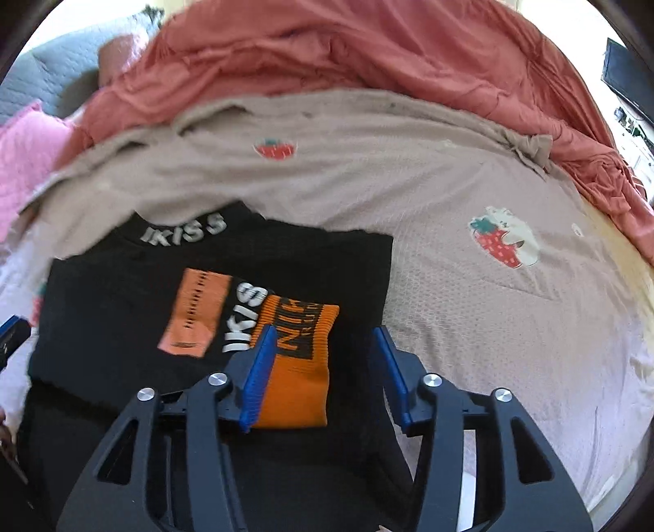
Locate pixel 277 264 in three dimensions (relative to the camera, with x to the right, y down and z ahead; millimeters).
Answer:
(-36, -4, 190)

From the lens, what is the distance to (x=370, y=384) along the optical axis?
142 millimetres

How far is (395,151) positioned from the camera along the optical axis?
305 mm

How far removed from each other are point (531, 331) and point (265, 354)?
0.716 feet

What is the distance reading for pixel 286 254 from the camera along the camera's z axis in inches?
7.75

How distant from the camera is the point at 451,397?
6.5cm

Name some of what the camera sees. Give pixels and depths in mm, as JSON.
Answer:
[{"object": "strawberry-print sheet", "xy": [491, 307], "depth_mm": 178}, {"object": "orange cuff", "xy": [303, 368], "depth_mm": 140}]

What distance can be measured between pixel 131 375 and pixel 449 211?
1.061 ft

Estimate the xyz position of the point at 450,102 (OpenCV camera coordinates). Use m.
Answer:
(0.238, -0.315, 0.353)

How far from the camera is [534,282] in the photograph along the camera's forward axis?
0.620 feet

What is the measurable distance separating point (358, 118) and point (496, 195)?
238 mm

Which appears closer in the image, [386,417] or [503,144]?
[386,417]

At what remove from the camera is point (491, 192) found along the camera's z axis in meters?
0.266

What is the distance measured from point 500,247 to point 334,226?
0.174m

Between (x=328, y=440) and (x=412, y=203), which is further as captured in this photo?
(x=412, y=203)

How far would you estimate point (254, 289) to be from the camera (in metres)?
0.170

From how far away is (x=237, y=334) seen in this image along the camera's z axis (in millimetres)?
153

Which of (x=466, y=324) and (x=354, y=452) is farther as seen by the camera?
(x=466, y=324)
